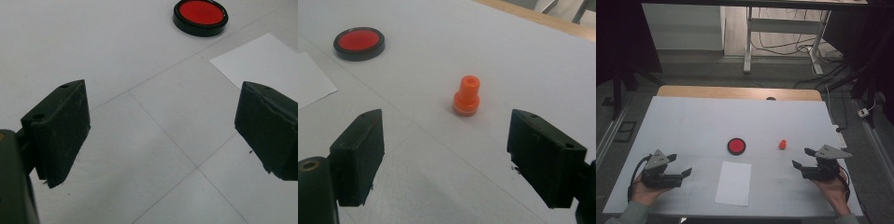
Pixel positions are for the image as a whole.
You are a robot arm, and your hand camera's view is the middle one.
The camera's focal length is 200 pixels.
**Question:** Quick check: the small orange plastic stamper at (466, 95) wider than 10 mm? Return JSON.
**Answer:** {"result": true}

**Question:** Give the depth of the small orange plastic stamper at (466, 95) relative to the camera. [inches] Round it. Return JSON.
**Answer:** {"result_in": 8}

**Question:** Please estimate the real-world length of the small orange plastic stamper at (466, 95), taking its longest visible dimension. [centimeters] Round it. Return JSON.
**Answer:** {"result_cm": 4}

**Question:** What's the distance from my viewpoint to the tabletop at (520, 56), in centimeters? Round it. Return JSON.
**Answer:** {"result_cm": 28}

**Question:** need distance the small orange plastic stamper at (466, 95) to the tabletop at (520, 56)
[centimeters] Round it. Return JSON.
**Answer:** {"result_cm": 14}

